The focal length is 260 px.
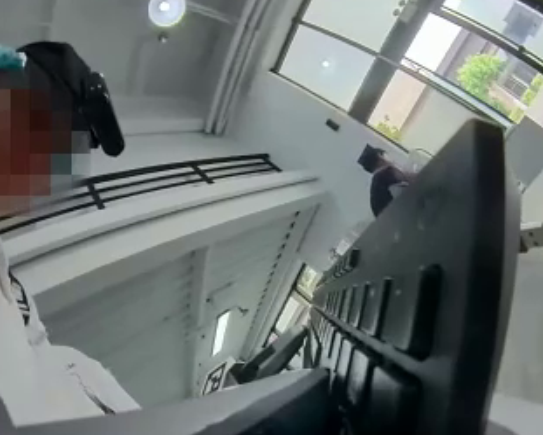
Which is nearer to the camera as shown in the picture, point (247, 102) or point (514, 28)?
point (514, 28)

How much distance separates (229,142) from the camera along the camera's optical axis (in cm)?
405.8

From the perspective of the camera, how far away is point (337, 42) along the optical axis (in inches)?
121.14

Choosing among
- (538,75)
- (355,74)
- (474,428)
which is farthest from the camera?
(355,74)

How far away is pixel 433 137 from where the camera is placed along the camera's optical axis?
104.62 inches

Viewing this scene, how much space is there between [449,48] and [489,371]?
3.636m

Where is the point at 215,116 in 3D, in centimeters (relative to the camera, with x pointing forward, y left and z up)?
(415.5, 90.4, 155.6)

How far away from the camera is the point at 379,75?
2.892m

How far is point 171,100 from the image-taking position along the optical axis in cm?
416.4

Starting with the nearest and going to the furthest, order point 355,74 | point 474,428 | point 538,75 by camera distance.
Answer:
point 474,428 → point 538,75 → point 355,74

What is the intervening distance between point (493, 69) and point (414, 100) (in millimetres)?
1003

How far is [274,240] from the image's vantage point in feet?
13.017

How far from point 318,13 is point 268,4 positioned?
2.465 ft

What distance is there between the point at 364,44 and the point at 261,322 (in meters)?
4.694

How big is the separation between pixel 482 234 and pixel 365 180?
3.361m

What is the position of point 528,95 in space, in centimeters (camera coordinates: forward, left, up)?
(186.3, -264.0, 146.8)

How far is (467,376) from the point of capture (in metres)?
0.045

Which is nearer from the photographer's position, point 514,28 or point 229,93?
point 514,28

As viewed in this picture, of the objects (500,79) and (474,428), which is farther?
(500,79)

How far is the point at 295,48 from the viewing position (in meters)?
3.402

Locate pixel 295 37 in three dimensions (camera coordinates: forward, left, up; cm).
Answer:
(336.5, -20.3, 249.0)

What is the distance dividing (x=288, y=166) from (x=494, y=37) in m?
3.076

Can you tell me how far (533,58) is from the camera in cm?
168.0
